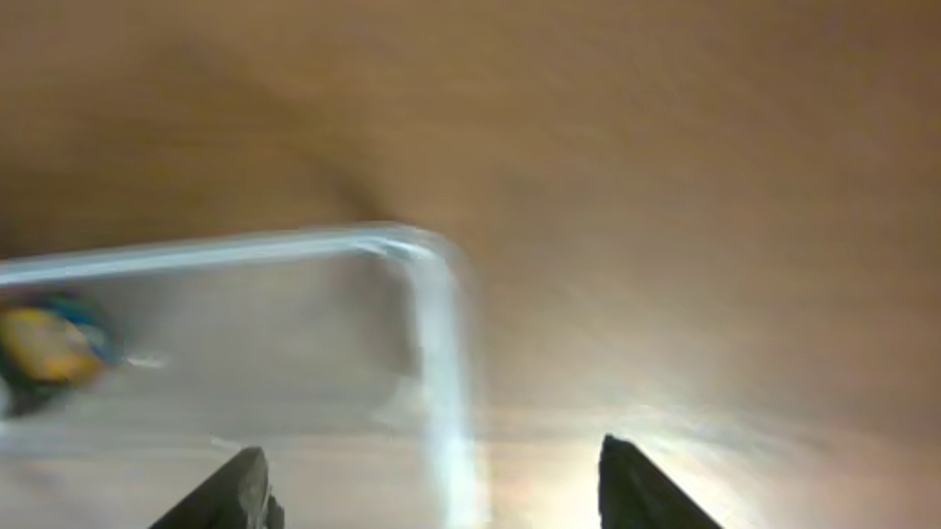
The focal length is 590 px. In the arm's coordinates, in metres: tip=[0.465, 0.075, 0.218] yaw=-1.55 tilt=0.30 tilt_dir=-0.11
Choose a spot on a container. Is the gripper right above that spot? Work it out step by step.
Container: pixel (292, 332)
Where the gripper would land: (396, 272)
Error right in the picture ~ -0.057 m
Error up in the picture ~ -0.033 m
Picture right, in the arm's axes = (cos(yaw), sin(yaw)) = (cos(-1.55), sin(-1.55)) = (0.021, -1.000)
Picture up, in the arm's axes = (-sin(yaw), cos(yaw)) = (1.000, 0.021)
Move = error right * picture right + error up * picture up = -0.057 * (0.021, -1.000) + (-0.033) * (1.000, 0.021) = (-0.034, 0.056) m
Target = tip + move = (0.465, 0.075) + (-0.034, 0.056) = (0.431, 0.131) m
Length of the move = sqrt((-0.034)**2 + 0.056**2) = 0.066 m
Lined up (within 0.02 m)? 0.066 >= 0.02, so no
